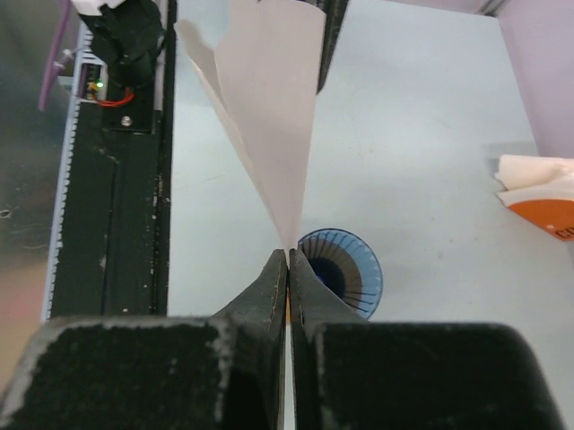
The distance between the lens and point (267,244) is 52.3 centimetres.
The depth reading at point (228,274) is 49.7 centimetres.
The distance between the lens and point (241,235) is 51.9 centimetres.
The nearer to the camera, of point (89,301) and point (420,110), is point (89,301).
